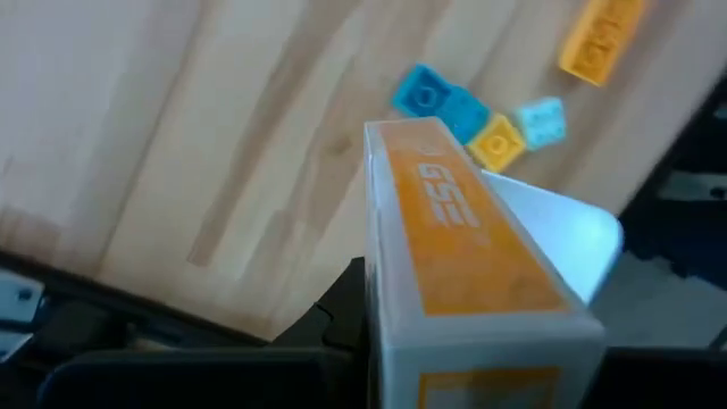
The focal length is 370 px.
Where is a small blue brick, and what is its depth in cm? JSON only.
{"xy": [539, 115], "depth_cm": 27.1}
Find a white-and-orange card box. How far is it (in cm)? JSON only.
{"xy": [489, 341], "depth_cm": 4.8}
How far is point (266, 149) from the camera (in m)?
0.27
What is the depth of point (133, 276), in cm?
29.0
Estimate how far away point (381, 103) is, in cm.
27.3
